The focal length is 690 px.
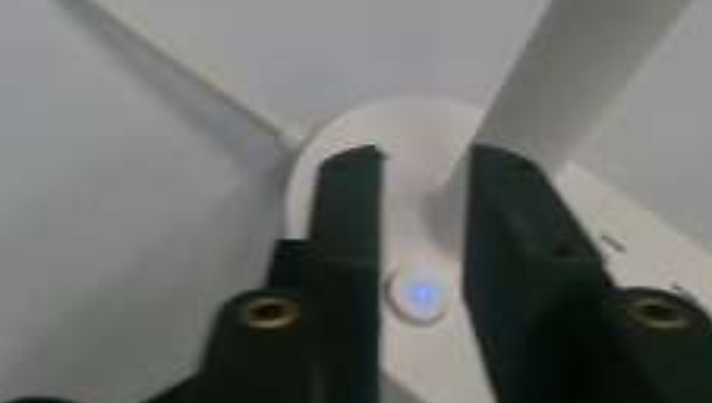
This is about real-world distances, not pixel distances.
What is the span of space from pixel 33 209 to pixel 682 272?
0.622ft

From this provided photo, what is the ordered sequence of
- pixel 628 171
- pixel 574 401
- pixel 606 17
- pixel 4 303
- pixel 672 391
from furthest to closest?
1. pixel 628 171
2. pixel 4 303
3. pixel 606 17
4. pixel 574 401
5. pixel 672 391

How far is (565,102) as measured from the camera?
0.138 m

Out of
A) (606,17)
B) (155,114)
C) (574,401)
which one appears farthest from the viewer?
(155,114)

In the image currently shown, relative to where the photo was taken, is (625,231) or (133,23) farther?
(133,23)

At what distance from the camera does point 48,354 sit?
0.176m

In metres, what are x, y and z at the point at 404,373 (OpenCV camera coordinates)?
(0.011, 0.040, 0.163)

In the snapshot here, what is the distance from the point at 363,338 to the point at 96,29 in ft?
0.665

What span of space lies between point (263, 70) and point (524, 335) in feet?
0.622

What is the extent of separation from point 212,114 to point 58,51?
58 mm

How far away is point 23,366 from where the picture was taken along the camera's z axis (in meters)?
0.172

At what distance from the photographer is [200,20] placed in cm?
25.8

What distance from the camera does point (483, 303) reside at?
0.311 ft

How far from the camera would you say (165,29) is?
0.250 meters

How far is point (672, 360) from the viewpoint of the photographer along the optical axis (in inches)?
2.51

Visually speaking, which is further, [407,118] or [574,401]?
[407,118]

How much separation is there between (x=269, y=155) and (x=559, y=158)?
0.107 m

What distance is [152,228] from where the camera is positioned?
0.202 m

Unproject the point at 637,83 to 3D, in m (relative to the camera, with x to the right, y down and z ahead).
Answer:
(0.125, -0.052, 0.299)

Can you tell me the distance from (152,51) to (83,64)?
0.024 m

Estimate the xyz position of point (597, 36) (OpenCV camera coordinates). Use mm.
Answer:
(45, -31, 125)

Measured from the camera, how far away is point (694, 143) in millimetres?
284

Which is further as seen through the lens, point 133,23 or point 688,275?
point 133,23
